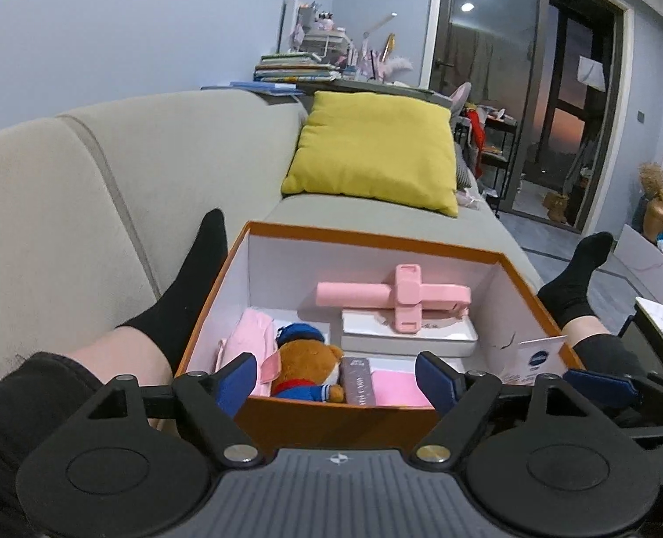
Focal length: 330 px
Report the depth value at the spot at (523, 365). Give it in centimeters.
Looks like 23.4 centimeters.
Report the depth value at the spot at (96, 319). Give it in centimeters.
Looks like 28.1 centimeters.
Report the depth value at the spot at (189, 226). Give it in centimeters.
Looks like 45.7 centimeters.
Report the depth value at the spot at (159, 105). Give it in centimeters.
Looks like 41.7 centimeters.
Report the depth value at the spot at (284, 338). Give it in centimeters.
Looks like 27.5 centimeters.
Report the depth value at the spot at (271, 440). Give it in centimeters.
Looks like 18.0 centimeters.
